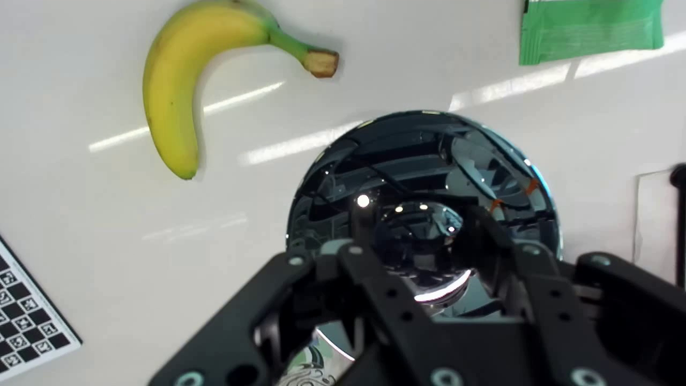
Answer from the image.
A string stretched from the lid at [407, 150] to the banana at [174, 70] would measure 23.4 centimeters.
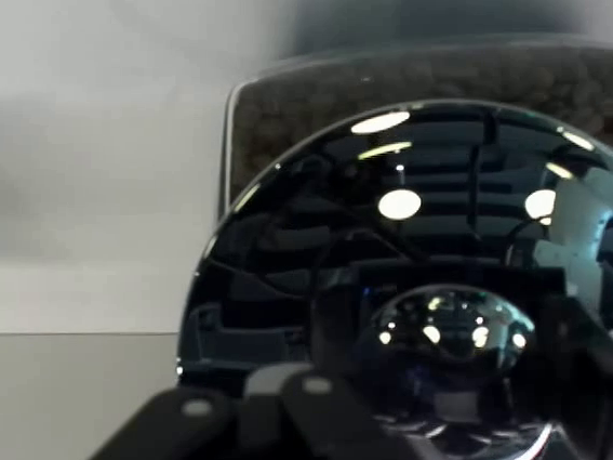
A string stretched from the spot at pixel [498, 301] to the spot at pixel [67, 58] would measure 21.8 centimeters.
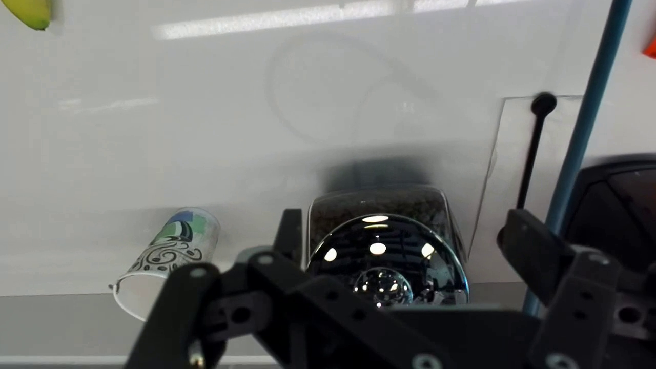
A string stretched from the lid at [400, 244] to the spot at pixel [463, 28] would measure 18.6 centimeters.
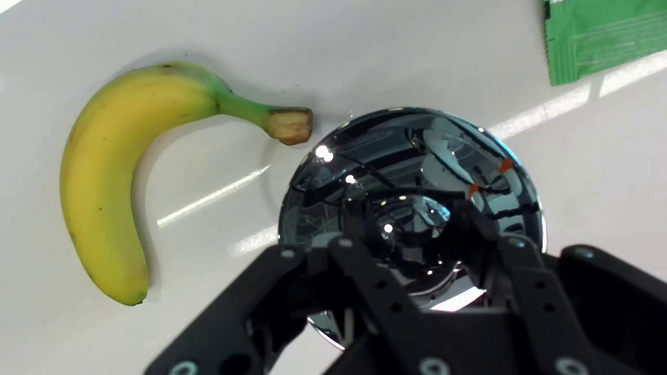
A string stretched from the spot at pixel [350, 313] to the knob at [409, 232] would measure 8.0 centimeters.
